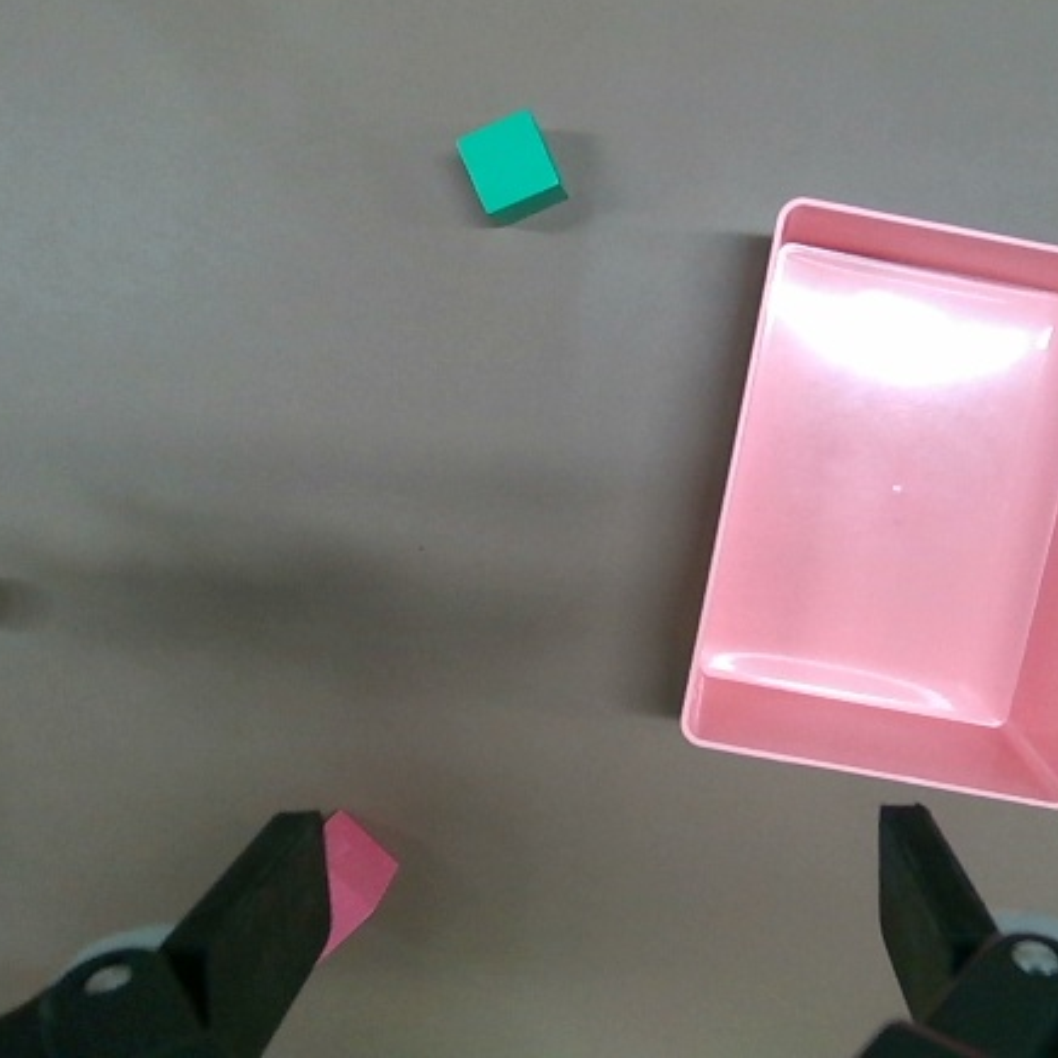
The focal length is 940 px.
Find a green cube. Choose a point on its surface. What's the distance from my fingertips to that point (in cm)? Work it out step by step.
Where the fingertips would meet: pixel (604, 821), depth ≈ 16.4 cm
Green cube: pixel (510, 166), depth ≈ 56.4 cm
Ahead = object depth − fingertip depth = 56.4 − 16.4 = 40.0 cm
Right of the fingertips ≈ -8.2 cm
Down from the fingertips ≈ -24.8 cm
Straight-line distance = √(ahead² + right² + down²) = √(40.0² + (-8.2)² + (-24.8)²) = 47.8 cm
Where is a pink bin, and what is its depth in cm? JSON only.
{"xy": [959, 404], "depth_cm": 62.5}
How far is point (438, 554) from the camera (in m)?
0.65
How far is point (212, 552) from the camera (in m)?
0.66
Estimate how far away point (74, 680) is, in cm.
67.1
